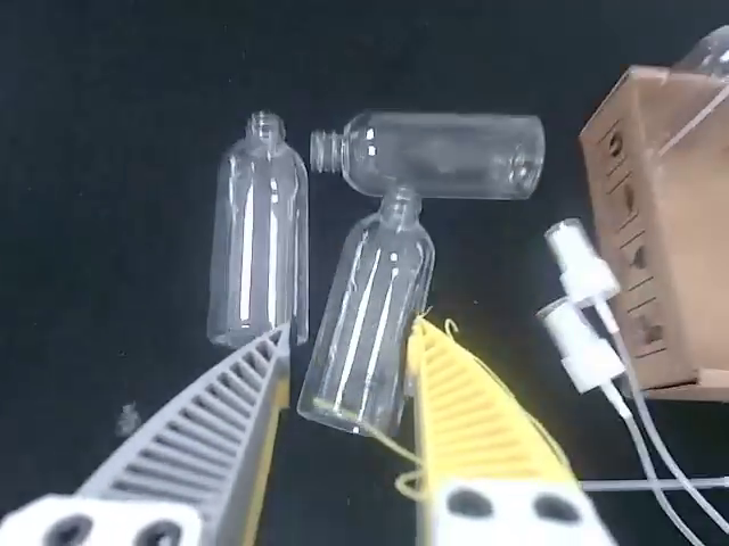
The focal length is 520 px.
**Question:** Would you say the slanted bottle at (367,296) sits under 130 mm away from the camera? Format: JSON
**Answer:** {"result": false}

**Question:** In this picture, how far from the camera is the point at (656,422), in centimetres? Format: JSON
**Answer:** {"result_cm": 24.0}

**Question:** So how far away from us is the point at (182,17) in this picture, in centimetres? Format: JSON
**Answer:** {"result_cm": 32.8}

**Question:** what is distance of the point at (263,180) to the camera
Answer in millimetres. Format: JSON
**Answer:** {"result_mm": 232}

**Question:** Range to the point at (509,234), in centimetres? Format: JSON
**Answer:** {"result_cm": 27.3}

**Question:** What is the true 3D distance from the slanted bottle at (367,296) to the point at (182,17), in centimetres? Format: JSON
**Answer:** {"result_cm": 22.7}

